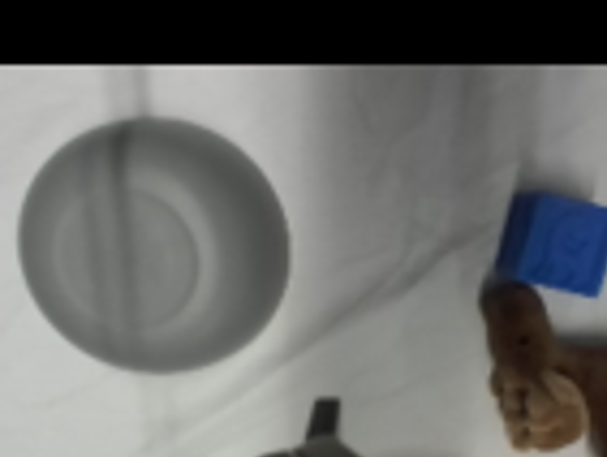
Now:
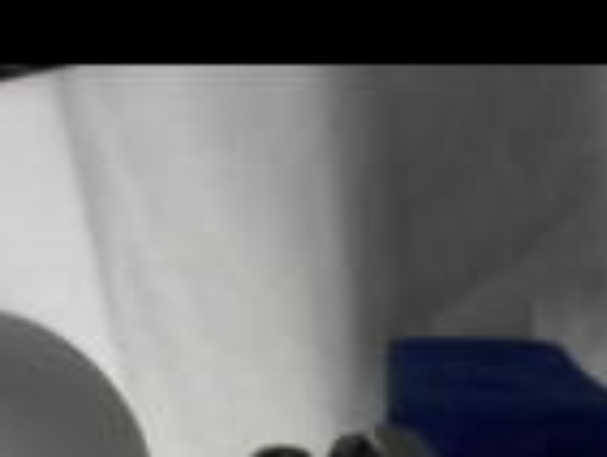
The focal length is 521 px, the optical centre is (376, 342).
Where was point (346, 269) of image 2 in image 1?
[444, 136]
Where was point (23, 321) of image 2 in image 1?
[218, 136]
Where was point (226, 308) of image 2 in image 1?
[362, 149]
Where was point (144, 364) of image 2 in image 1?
[299, 179]
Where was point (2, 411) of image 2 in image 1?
[225, 187]
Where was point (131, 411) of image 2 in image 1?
[284, 211]
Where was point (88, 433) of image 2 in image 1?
[265, 216]
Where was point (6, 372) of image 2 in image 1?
[222, 165]
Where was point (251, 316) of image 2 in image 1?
[378, 158]
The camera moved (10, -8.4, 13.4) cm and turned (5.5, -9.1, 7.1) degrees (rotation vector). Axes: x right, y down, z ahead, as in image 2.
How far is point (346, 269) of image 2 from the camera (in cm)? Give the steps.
Match in image 1: (444, 136)
Lens distortion: small
Corrected for the turn = (444, 136) rotated by (-5.5, 9.1, -7.1) degrees = (503, 175)
Parallax in x = 503 - 346 = 157 px
Pixels from centre = 503 - 376 = 127 px
Depth = (focal length · move right - pixels from centre · move ahead) / parallax = (521 · 10 - 127 · 13.4) / 157 = (5210 - 1701.8) / 157 = 3508.2 / 157 = 22.3 cm
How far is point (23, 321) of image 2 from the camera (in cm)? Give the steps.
Match in image 1: (218, 136)
Lens distortion: small
Corrected for the turn = (218, 136) rotated by (-5.5, 9.1, -7.1) degrees = (289, 213)
Parallax in x = 289 - 23 = 266 px
Pixels from centre = 289 - 376 = -87 px
Depth = (focal length · move right - pixels from centre · move ahead) / parallax = (521 · 10 - (-87) · 13.4) / 266 = (5210 - (-1165.8)) / 266 = 6375.8 / 266 = 24.0 cm
